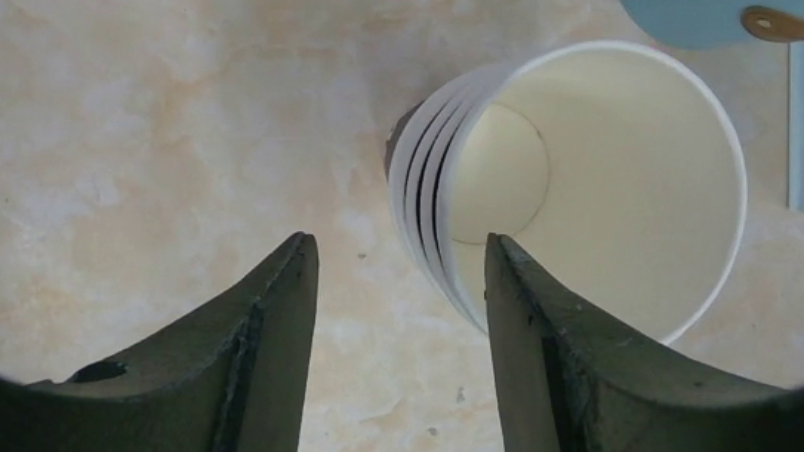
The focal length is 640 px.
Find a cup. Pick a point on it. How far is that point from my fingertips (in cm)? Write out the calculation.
Where the fingertips would meet: at (400, 252), depth: about 14.9 cm
Cup: at (584, 162), depth: about 29.9 cm
Forward = object depth - fingertip depth = 29.9 - 14.9 = 15.0 cm
Right of the fingertips: about 8.6 cm
Down from the fingertips: about -2.3 cm
Total distance = sqrt(forward^2 + right^2 + down^2) = sqrt(15.0^2 + 8.6^2 + (-2.3)^2) = 17.4 cm
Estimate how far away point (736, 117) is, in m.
0.37
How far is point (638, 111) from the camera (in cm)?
24.1
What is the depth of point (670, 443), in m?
0.05
